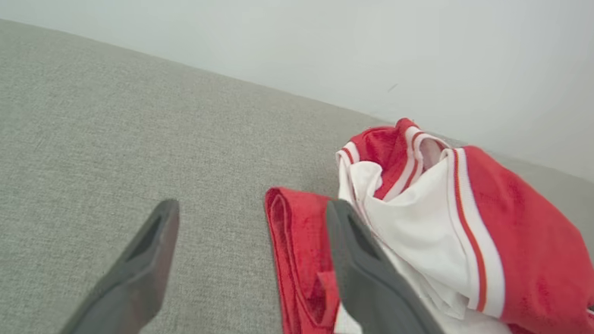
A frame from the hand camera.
How much distance separates the camera from the spot at column 338, row 98 in centimetres? Answer: 65.1 cm.
distance camera the spot at column 542, row 177
Use centimetres. Answer: 54.5 cm.
Find the depth of the spot at column 321, row 142. Use centimetres. Answer: 35.0 cm.
how far is the spot at column 427, row 270 from the spot at column 486, row 58 in real life
Use centimetres. Answer: 54.7 cm.
